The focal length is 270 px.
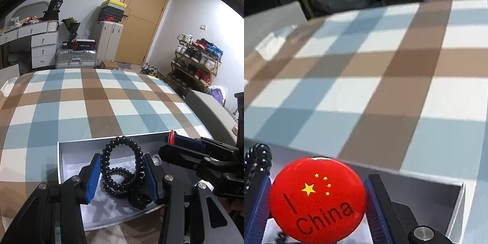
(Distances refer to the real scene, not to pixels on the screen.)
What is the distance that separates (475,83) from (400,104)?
8.3cm

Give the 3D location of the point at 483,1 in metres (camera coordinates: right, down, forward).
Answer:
(0.206, -0.196, 0.398)

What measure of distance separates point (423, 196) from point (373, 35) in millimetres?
325

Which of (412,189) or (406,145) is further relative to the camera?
(406,145)

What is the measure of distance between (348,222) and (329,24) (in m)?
0.474

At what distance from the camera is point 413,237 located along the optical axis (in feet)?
0.255

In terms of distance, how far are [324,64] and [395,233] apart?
0.343 meters

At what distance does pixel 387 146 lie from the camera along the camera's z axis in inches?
9.52

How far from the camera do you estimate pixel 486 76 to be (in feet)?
0.878

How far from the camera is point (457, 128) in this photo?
232 millimetres

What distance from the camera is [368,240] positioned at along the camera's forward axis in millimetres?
178

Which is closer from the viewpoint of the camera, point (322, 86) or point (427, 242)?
point (427, 242)

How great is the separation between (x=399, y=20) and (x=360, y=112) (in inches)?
8.76

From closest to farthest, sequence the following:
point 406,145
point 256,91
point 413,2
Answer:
point 406,145
point 256,91
point 413,2

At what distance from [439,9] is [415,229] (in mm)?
419

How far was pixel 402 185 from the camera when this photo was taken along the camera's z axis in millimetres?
146

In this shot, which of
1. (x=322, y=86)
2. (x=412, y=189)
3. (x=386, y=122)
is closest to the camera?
(x=412, y=189)

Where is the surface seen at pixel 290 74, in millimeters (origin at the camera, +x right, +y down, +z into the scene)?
(-117, -74, 408)

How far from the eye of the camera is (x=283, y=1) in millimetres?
1804

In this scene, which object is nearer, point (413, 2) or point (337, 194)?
point (337, 194)

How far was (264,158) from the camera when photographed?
144 mm

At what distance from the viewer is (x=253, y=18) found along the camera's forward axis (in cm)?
62.1

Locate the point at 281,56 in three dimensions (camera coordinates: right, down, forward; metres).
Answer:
(-0.153, -0.120, 0.471)
